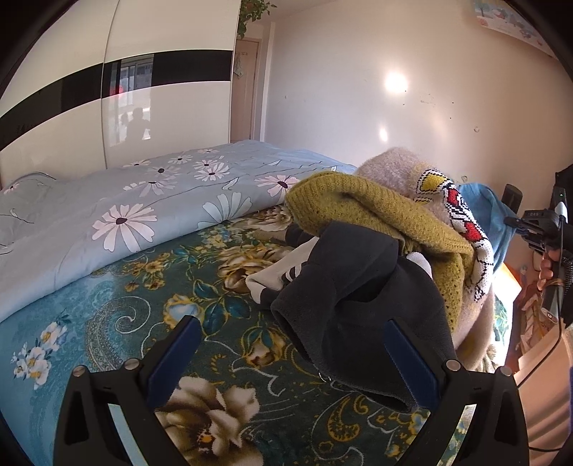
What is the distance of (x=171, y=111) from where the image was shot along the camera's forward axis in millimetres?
1200

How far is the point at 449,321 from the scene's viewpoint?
0.197 meters

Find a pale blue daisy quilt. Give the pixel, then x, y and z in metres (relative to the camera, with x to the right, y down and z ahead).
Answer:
(143, 204), at (-0.412, -0.132, 0.508)

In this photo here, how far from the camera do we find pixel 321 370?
0.556 feet

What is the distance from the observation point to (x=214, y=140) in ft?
5.059

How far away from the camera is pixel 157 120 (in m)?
1.169

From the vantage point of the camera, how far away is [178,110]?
122.5 centimetres

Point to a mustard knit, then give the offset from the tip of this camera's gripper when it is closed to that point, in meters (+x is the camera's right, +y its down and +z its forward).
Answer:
[362,212], offset (0.080, -0.079, 0.102)

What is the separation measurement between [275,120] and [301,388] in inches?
128.08

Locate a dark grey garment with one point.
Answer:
(362, 305)

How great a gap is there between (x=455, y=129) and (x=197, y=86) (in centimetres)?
196.6

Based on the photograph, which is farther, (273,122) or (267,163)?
(273,122)

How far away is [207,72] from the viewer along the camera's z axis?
1176 mm

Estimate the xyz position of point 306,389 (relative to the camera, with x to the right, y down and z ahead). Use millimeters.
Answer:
(19, 172, 237)

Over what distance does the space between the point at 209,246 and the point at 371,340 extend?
40.1 centimetres

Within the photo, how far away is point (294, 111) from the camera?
7.950 ft

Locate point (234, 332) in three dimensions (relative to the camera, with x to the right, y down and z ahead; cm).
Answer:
(-8.2, 11.8, 30.1)

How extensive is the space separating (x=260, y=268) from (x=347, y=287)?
0.245m

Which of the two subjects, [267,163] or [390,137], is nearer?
[267,163]

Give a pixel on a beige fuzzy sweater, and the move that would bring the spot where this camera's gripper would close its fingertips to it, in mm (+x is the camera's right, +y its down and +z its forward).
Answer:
(394, 165), offset (165, -172, 171)

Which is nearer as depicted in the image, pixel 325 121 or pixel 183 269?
pixel 183 269
